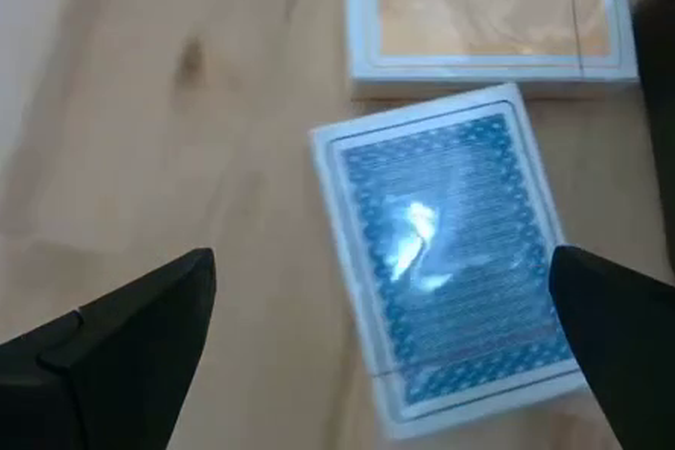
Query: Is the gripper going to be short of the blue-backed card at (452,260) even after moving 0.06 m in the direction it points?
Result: No.
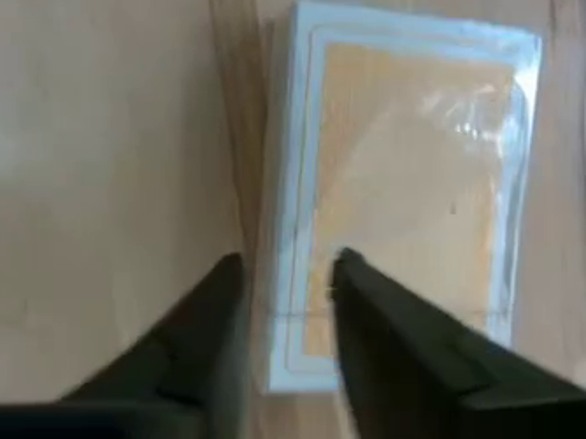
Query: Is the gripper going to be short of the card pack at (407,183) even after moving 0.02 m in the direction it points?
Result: Yes.
